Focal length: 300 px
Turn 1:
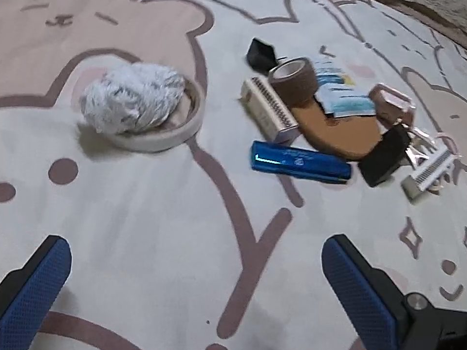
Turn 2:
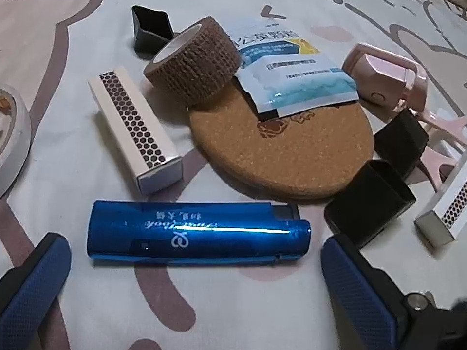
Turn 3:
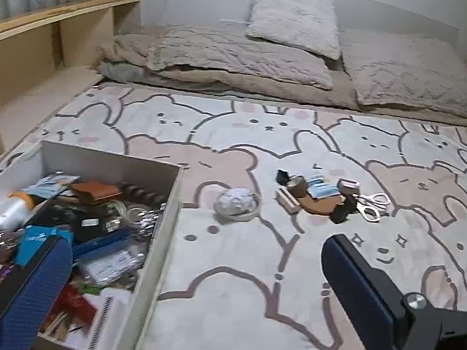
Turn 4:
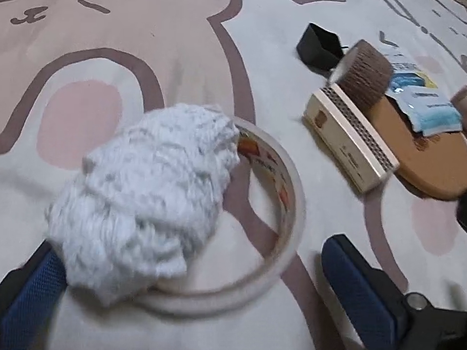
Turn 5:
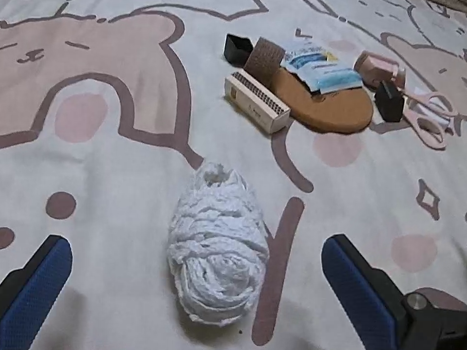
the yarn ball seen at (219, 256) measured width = 4.5 cm
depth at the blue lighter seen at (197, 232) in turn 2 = 9.6 cm
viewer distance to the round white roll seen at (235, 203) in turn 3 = 50.7 cm
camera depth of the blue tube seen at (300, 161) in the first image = 20.6 cm
